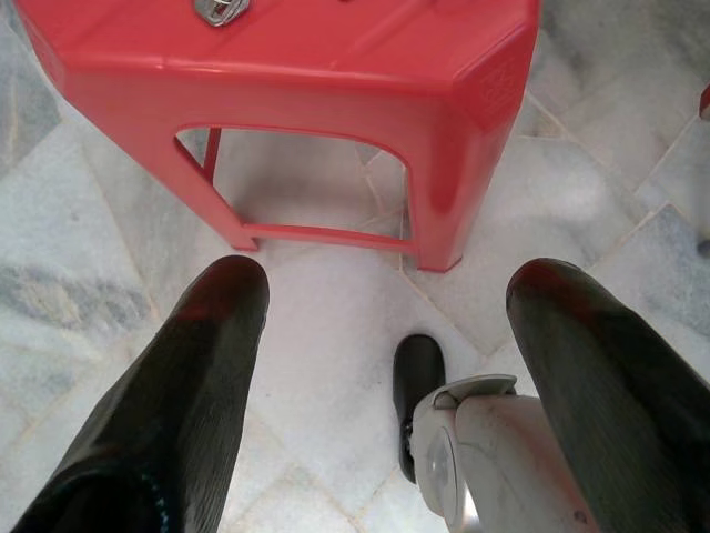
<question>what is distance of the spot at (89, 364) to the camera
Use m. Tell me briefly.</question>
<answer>The spot at (89, 364) is at a depth of 0.660 m.</answer>
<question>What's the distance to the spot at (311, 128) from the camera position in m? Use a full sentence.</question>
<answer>The distance from the camera to the spot at (311, 128) comes out to 0.239 m.</answer>
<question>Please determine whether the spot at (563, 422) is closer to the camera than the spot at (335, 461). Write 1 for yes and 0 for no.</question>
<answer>1</answer>
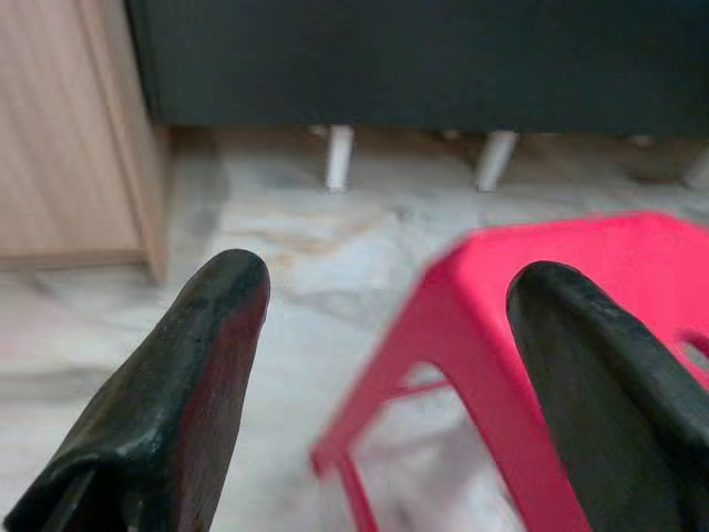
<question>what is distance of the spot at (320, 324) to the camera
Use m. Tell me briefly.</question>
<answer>The spot at (320, 324) is at a depth of 0.798 m.</answer>
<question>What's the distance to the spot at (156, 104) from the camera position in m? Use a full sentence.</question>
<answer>The distance from the camera to the spot at (156, 104) comes out to 0.730 m.</answer>
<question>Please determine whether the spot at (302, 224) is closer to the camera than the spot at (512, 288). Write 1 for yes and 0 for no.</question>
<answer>0</answer>
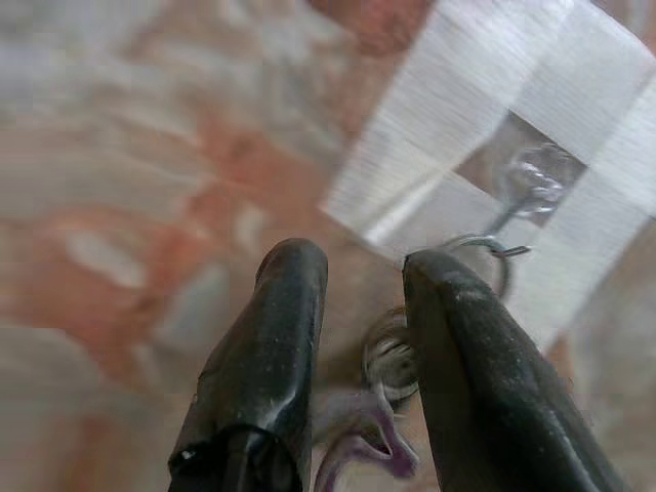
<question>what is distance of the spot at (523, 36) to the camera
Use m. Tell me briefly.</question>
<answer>The spot at (523, 36) is at a depth of 0.114 m.</answer>
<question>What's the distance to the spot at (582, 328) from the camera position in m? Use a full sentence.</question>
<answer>The distance from the camera to the spot at (582, 328) comes out to 0.146 m.</answer>
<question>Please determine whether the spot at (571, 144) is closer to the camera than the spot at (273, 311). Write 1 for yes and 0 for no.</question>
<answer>0</answer>
